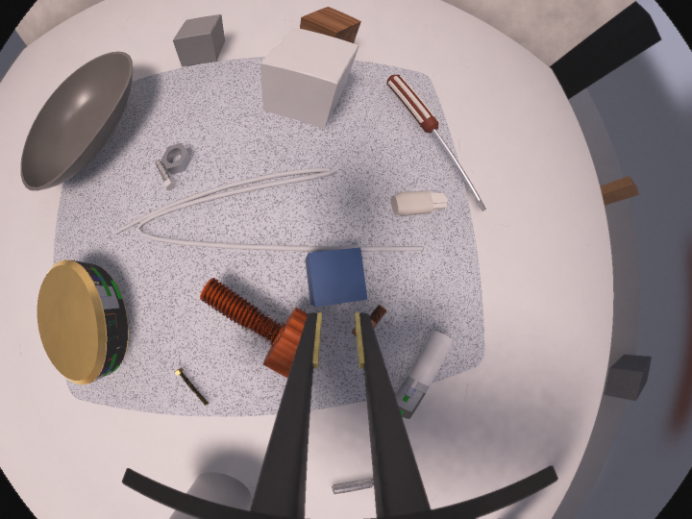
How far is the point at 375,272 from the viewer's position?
0.560 ft

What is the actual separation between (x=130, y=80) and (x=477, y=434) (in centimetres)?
43.0

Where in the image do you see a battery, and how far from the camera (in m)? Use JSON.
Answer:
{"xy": [423, 373], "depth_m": 0.153}

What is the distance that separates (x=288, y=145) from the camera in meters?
0.17

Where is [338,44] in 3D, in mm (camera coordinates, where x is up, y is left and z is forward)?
(150, 5, 131)

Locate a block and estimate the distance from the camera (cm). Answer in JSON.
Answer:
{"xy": [335, 277], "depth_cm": 13.4}

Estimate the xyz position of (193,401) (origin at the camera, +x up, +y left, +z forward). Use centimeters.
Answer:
(-9.7, 10.5, 13.1)

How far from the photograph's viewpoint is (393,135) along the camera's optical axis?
189mm

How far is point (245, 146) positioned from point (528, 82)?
47.3cm

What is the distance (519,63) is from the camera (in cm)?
28.9

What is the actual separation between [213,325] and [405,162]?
0.604ft

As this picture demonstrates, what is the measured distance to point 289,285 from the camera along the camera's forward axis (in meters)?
0.16

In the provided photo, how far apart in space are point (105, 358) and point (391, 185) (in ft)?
0.76

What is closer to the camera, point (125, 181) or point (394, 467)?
point (394, 467)

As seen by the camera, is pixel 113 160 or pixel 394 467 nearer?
pixel 394 467

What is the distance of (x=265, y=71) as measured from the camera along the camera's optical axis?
124 millimetres

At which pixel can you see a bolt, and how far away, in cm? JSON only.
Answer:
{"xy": [259, 324], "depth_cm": 12.5}

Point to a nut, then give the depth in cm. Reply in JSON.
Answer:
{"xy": [173, 155], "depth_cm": 14.3}

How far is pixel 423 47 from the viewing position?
0.728 ft

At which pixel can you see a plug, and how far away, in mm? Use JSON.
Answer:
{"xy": [417, 203], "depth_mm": 171}

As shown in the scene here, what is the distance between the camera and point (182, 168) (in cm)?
14.3
